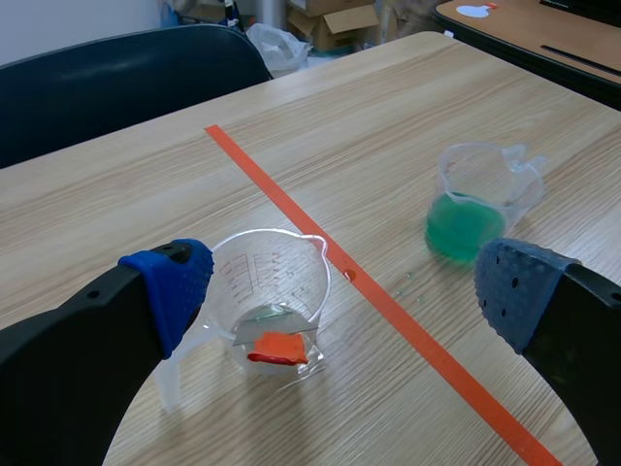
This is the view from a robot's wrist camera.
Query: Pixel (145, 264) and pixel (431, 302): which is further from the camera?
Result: pixel (431, 302)
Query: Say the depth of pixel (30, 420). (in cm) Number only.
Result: 6.2
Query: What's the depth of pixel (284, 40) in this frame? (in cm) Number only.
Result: 219.8
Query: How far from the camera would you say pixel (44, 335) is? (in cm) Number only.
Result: 6.4
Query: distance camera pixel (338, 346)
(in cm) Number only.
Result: 32.3
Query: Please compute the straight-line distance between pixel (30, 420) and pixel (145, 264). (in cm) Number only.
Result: 3.8
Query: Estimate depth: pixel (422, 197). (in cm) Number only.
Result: 44.6
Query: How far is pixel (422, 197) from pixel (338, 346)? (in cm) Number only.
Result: 21.5
